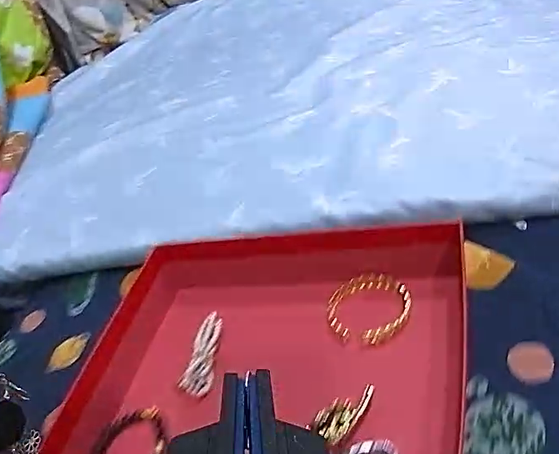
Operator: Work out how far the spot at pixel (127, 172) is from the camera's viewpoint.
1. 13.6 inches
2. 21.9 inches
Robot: 2.
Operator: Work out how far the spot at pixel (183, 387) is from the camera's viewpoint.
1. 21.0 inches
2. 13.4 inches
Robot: 2.
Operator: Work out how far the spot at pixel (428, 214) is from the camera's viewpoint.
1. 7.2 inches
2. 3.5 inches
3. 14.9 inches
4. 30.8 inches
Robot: 3.
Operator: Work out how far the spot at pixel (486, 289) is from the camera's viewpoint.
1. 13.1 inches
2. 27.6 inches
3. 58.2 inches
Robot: 1.
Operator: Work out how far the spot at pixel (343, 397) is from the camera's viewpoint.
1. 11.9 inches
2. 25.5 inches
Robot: 1.
